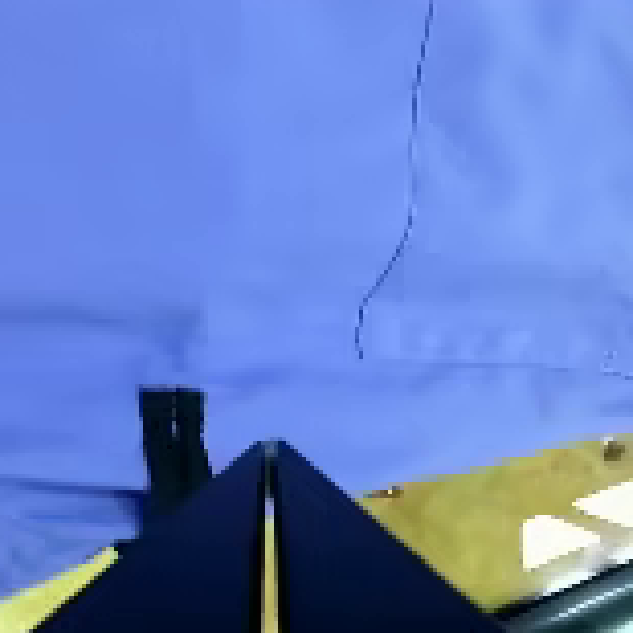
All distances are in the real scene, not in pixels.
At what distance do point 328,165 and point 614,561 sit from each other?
0.212m

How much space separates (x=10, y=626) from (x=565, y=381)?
0.704ft

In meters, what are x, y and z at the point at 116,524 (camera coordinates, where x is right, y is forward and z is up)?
(-0.056, 0.271, -0.059)

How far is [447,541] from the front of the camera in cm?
34.6

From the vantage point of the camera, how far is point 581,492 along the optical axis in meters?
0.383

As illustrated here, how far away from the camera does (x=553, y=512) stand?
0.375 m

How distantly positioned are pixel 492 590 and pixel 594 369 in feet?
0.298

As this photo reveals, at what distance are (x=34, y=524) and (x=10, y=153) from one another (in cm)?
9.9

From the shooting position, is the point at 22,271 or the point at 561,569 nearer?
the point at 22,271

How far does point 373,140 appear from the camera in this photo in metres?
0.302

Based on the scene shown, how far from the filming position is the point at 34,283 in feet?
0.809

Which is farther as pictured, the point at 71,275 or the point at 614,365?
the point at 614,365

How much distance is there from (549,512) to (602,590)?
49 mm

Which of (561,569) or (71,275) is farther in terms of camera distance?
(561,569)

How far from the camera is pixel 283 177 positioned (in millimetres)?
285

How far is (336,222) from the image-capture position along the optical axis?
297 millimetres

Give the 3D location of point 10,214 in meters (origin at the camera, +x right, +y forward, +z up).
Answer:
(-0.076, 0.241, 0.026)

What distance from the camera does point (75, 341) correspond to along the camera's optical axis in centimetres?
25.7

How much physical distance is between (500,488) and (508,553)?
26mm

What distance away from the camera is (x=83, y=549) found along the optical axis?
0.881ft

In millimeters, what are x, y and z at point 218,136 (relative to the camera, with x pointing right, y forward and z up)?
(-27, 273, 50)
